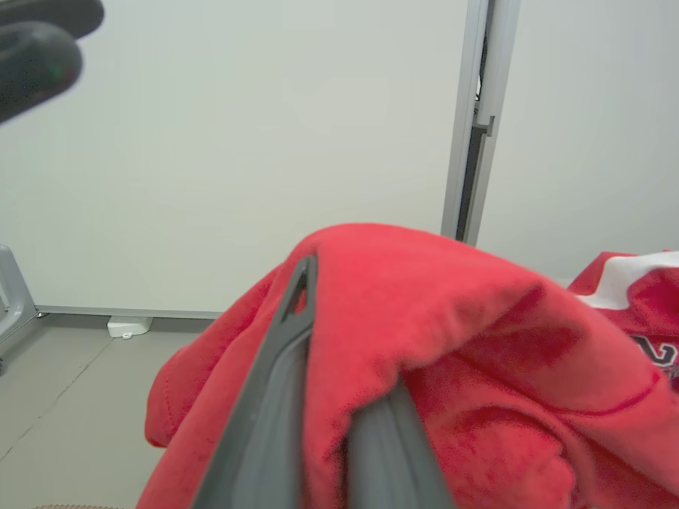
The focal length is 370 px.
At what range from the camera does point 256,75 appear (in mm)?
601

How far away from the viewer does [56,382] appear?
74.5cm

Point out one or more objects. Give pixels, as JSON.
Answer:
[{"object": "cloth", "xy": [488, 340]}]

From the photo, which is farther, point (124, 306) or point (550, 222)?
point (124, 306)

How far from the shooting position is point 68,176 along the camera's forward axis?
2.293 ft

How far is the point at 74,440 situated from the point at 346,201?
0.650m

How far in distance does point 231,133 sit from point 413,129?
0.320 m

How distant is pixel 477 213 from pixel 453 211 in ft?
0.140

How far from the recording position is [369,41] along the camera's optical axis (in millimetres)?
571

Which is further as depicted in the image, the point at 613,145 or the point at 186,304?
the point at 186,304

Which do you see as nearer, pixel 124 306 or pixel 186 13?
pixel 186 13

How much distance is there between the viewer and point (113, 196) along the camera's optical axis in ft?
2.343

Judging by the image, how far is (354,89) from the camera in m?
0.604

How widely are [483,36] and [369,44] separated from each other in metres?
0.175

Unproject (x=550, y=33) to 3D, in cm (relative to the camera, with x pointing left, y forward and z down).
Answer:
(-31.8, 55.0, -33.4)

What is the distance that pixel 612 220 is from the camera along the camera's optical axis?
68.2 cm

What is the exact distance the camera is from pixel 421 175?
668mm

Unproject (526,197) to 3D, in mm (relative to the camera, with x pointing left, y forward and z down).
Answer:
(-337, 673, -103)
